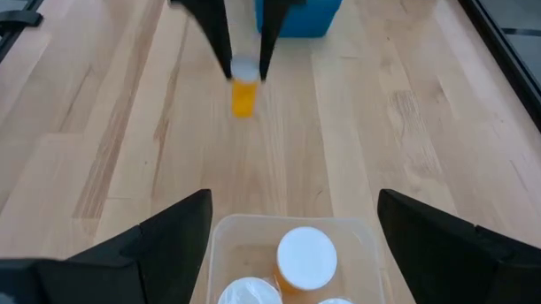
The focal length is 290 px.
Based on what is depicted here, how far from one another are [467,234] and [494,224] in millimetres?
313

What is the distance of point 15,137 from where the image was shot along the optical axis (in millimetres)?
313

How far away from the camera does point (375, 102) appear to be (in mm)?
387

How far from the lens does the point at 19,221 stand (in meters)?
0.267

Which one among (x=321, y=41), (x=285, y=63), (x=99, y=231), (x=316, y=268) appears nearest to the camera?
(x=316, y=268)

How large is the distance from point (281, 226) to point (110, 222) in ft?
0.547

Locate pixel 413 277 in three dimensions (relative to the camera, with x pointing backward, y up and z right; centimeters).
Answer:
(-8.5, -3.7, 4.2)

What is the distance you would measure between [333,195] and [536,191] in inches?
9.48

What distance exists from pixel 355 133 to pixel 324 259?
18.9 cm

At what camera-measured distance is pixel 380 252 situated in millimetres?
282

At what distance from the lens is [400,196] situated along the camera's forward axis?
9.6cm

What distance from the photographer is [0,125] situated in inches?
12.54

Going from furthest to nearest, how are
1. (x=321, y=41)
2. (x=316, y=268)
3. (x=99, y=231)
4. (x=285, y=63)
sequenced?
(x=321, y=41) > (x=285, y=63) > (x=99, y=231) > (x=316, y=268)

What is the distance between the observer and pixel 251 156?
1.071 feet

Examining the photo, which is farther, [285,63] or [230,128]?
[285,63]

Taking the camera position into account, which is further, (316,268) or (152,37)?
(152,37)

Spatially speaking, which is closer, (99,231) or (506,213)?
(99,231)

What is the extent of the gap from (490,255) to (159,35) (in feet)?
1.508

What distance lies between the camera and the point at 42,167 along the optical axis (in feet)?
0.975

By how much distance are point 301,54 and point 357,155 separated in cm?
18.1

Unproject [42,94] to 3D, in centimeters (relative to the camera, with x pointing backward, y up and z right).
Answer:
(-34.7, 7.2, -28.1)

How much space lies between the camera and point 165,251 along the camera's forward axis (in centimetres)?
6.9

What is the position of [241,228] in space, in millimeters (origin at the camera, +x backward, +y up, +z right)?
(-283, -76, -29)
